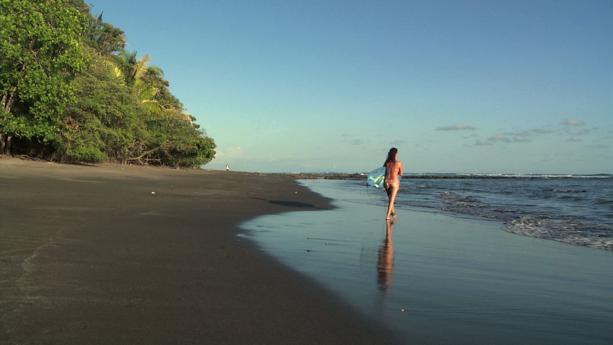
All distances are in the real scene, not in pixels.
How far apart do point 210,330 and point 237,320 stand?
0.75 ft

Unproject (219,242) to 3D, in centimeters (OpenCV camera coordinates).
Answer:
(-111, 89, 526)

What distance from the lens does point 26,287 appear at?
9.59 ft

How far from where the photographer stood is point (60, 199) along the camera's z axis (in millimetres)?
7734

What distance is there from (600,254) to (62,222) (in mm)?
7769

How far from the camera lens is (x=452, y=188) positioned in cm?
2895

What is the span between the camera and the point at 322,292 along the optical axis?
339 cm

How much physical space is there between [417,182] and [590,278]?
38.2 meters

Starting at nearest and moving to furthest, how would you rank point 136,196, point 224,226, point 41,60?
1. point 224,226
2. point 136,196
3. point 41,60

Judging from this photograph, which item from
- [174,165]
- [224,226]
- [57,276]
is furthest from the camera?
[174,165]

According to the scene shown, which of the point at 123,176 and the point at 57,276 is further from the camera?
the point at 123,176

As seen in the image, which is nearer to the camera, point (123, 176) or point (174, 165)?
point (123, 176)

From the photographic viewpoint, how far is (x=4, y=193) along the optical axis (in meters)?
7.55

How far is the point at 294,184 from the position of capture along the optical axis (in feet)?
90.1

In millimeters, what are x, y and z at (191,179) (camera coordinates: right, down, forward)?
(-5575, 318, 19969)

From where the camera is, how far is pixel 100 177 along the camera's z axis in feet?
45.0

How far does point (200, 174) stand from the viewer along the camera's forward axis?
26922mm

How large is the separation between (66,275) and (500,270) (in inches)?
171

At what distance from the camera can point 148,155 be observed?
30844 millimetres

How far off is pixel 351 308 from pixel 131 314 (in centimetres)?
152

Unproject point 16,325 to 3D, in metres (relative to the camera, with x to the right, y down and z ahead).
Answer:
(-1.65, 0.87, 2.33)

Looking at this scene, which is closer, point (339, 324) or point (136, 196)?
point (339, 324)

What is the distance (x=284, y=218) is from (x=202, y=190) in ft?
19.3
